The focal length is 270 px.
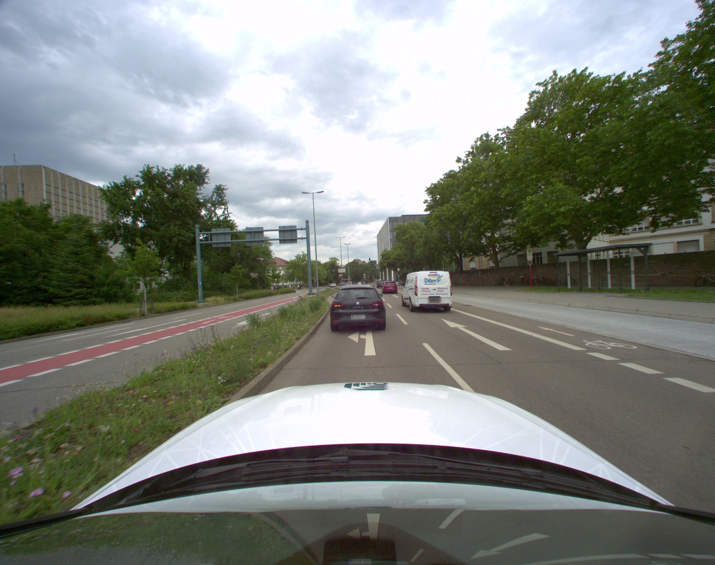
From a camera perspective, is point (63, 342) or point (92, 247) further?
point (92, 247)

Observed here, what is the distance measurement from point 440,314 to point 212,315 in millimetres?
14019

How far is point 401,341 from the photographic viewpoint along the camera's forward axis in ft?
22.4

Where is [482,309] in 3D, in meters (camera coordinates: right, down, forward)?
(6.12, 1.44, 13.63)

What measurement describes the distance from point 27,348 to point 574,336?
1739cm

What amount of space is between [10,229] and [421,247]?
147 ft

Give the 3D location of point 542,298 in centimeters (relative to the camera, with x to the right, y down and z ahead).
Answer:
(1000, 98, 1485)

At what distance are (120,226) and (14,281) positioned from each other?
32.9 ft

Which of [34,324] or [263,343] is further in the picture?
[34,324]

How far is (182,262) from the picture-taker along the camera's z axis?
1571 inches

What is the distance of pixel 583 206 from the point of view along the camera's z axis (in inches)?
797

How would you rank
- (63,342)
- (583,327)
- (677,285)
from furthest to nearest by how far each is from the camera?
1. (677,285)
2. (63,342)
3. (583,327)

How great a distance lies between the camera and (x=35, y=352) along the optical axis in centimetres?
868

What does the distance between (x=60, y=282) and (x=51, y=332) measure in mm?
16448

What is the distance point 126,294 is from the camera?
26.7 m

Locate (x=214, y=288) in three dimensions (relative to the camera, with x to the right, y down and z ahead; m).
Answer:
(-21.65, 1.05, 39.07)

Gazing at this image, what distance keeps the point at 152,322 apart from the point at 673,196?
32.6 m

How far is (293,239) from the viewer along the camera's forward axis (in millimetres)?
26582

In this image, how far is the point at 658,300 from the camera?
1096 cm

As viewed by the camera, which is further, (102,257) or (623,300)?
(102,257)

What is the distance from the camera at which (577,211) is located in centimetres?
2027

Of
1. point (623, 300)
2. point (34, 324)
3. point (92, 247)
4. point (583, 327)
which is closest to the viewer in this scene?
point (583, 327)

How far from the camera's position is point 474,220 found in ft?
84.5
